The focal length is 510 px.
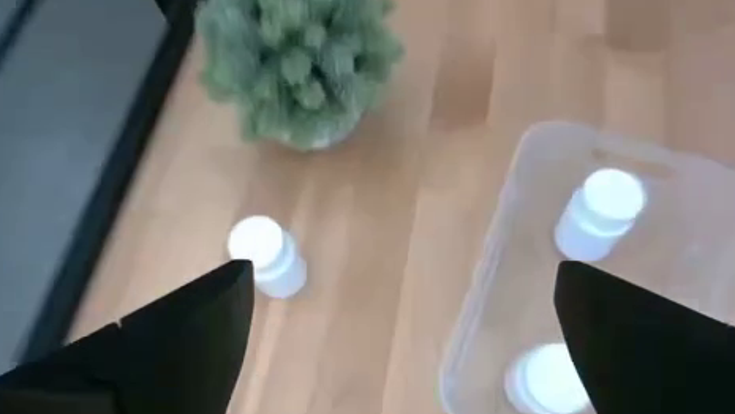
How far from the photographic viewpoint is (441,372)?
348 mm

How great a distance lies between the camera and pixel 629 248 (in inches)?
14.41

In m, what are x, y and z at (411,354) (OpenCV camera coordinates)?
(0.031, 0.102, 0.355)

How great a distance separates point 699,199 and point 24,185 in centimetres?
172.8

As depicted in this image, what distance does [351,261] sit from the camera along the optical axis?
388mm

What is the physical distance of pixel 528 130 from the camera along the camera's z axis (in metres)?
0.42

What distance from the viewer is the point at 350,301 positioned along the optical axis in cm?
37.5

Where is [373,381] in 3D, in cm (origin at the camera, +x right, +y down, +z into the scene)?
(0.4, 11.9, 35.0)

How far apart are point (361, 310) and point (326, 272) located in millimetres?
40

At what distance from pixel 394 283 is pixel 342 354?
6.3 centimetres

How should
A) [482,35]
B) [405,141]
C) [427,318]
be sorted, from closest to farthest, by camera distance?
[427,318] < [405,141] < [482,35]

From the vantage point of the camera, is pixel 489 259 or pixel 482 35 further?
pixel 482 35

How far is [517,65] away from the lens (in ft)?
1.46

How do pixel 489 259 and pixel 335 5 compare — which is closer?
pixel 335 5

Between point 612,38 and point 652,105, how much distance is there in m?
0.07

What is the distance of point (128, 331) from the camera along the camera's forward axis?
7.4cm

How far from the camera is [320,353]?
0.36 meters

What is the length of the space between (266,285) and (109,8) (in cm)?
188.1

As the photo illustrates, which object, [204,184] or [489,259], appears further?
[204,184]

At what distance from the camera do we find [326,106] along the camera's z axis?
34.3 cm

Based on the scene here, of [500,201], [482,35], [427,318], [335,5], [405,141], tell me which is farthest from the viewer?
[482,35]

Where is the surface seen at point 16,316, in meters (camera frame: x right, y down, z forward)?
(-0.934, 0.293, 1.346)

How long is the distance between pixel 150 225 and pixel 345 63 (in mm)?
218
